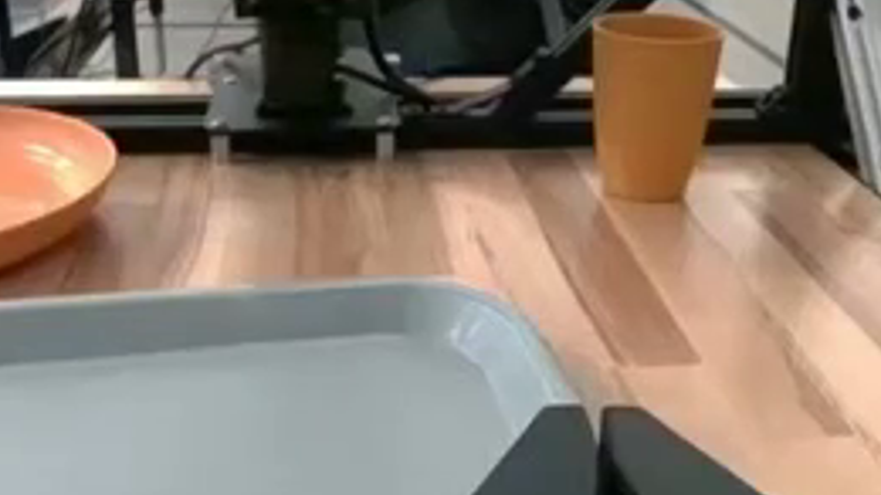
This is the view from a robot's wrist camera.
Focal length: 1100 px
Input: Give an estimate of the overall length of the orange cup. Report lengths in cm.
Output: I make the orange cup about 11.6 cm.
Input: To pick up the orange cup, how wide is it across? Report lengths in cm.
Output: Best guess: 6.9 cm.
